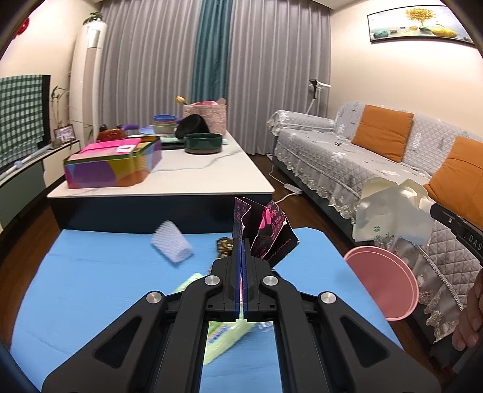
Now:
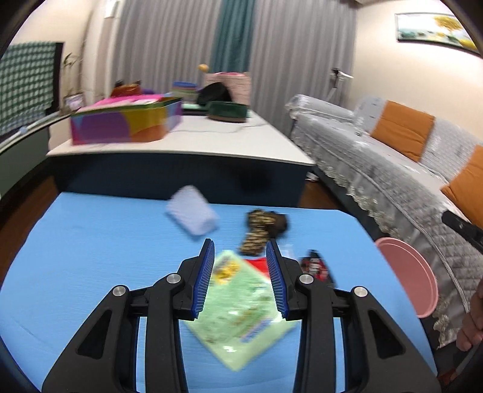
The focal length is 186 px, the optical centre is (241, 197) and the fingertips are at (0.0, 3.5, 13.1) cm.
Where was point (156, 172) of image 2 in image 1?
[141, 211]
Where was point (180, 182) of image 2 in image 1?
[161, 217]
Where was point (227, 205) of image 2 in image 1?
[202, 234]
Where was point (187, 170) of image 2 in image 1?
[166, 206]
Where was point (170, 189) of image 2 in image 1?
[153, 223]
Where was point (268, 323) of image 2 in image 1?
[228, 328]
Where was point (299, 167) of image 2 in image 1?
[262, 196]
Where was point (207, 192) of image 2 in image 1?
[185, 224]
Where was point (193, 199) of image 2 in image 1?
[171, 233]
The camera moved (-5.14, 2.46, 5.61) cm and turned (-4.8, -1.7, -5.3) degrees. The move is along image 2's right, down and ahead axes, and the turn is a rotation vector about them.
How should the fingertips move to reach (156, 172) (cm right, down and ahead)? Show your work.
Same point in image 1: (141, 211)
Lens distortion: too large to triangulate
Depth ≈ 29.8 cm
Right of the camera ≈ -14.8 cm
Down from the camera ≈ -4.2 cm
From the fingertips = (right, down, depth) - fingertips = (-14.8, -4.2, 29.8) - (0.0, 3.5, 13.1) = (-14.8, -7.7, 16.7) cm
Between the fingers? no
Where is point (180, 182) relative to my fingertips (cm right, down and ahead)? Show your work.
Same point in image 1: (161, 217)
Lens distortion: too large to triangulate
Depth ≈ 31.4 cm
Right of the camera ≈ -10.7 cm
Down from the camera ≈ -2.6 cm
From the fingertips = (right, down, depth) - fingertips = (-10.7, -2.6, 31.4) - (0.0, 3.5, 13.1) = (-10.7, -6.1, 18.3) cm
Between the fingers? no
